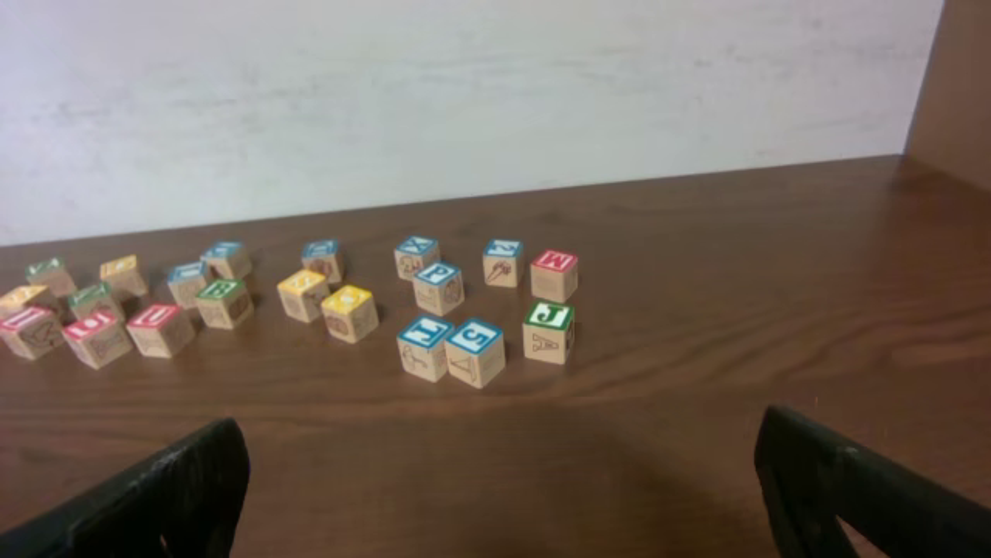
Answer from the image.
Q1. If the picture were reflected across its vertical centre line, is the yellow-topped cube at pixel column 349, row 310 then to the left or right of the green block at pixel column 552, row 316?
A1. Right.

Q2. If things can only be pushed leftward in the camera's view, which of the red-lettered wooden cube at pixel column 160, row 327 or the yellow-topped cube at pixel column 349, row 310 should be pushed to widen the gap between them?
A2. The red-lettered wooden cube.

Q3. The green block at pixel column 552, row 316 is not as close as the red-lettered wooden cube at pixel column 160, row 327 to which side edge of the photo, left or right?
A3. Left.

